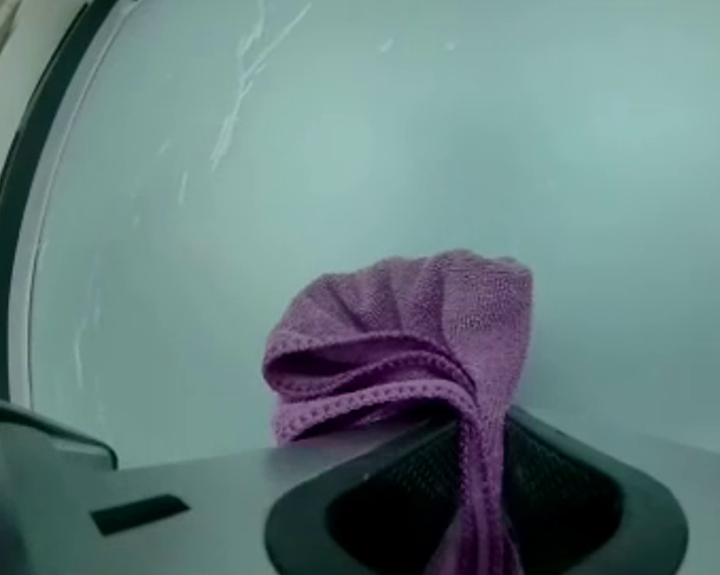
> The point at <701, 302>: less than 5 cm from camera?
no
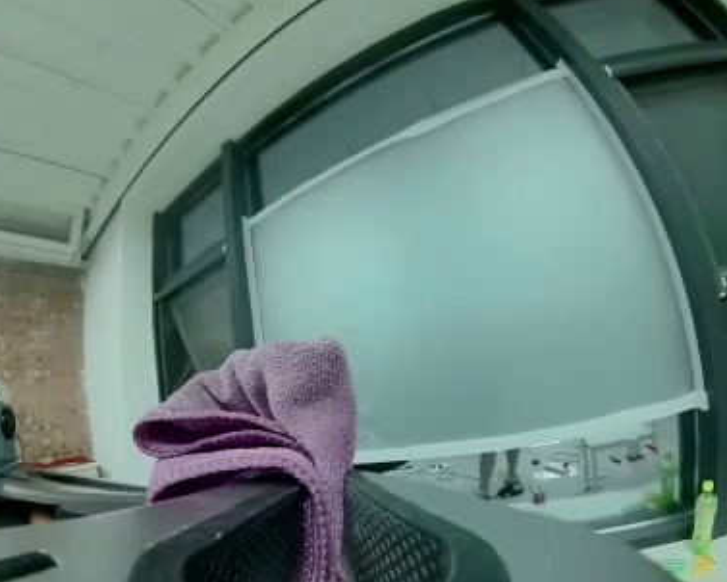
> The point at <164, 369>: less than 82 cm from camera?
no
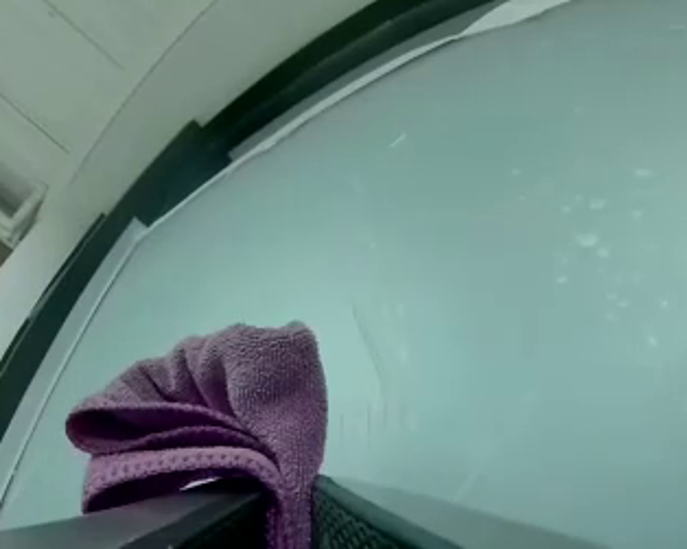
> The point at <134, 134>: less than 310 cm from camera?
yes
